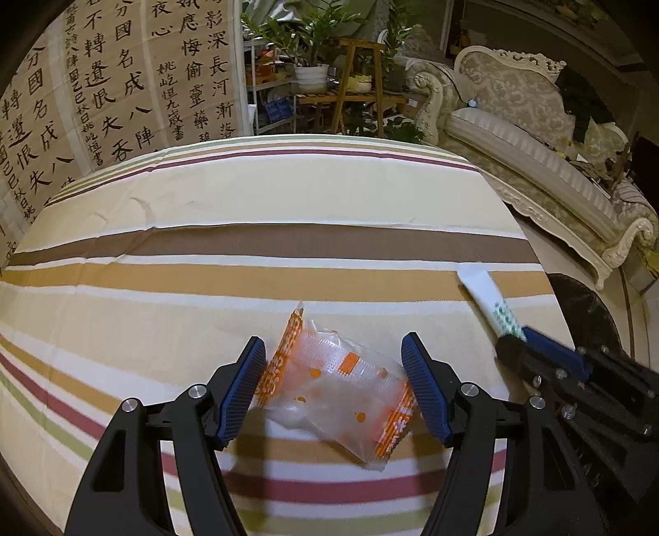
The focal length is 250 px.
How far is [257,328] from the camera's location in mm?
130

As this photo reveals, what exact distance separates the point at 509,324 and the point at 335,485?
0.416 ft

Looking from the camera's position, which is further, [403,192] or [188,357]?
[403,192]

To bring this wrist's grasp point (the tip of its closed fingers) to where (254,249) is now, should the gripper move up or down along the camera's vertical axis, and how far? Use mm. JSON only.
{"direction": "up", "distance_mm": 54}

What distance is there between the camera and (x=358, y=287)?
0.149 metres

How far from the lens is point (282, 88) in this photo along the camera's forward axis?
1033mm

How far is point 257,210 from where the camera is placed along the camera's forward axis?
188mm

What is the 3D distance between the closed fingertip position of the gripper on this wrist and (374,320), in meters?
0.026

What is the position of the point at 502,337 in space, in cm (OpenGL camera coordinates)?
(9.5, -3.3, -11.5)

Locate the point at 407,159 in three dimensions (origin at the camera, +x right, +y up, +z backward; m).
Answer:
(0.085, 0.134, -0.257)

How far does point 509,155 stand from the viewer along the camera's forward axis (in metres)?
1.001

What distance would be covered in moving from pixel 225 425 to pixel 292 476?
52 mm

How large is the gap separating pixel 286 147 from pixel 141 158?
0.240 m

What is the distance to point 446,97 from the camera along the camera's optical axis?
106.3 centimetres

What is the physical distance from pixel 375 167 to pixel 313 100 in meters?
0.917

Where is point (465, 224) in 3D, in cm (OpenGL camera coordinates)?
(11.4, 4.5, -19.3)

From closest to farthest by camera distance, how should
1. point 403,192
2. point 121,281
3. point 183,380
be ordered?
point 183,380 → point 121,281 → point 403,192

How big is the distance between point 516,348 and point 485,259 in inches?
3.37

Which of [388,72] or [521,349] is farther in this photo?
[388,72]

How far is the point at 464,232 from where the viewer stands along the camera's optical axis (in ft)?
0.610

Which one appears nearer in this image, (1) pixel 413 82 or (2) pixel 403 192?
(2) pixel 403 192

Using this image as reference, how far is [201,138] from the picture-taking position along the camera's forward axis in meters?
0.735

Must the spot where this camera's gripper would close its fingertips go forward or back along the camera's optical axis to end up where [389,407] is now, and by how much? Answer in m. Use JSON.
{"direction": "back", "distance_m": 0.032}

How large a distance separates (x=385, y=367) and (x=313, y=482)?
0.064 m

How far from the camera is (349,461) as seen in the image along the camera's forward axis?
9.2cm

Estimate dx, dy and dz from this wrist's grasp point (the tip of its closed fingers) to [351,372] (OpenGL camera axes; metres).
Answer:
(0.008, -0.005, 0.031)

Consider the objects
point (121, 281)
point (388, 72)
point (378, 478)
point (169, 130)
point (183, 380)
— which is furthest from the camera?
point (388, 72)
